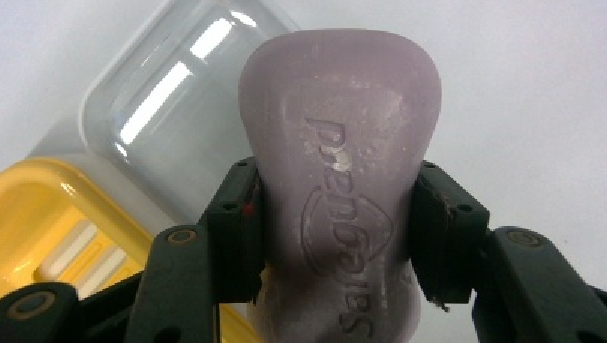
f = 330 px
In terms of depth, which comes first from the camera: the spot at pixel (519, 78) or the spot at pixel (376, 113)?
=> the spot at pixel (376, 113)
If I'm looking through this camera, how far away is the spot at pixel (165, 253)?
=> 65 millimetres
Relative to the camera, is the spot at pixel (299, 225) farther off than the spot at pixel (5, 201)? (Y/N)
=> N
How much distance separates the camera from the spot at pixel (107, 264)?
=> 152 millimetres
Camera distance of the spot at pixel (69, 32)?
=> 141 millimetres
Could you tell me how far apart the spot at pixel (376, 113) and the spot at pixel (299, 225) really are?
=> 32 millimetres
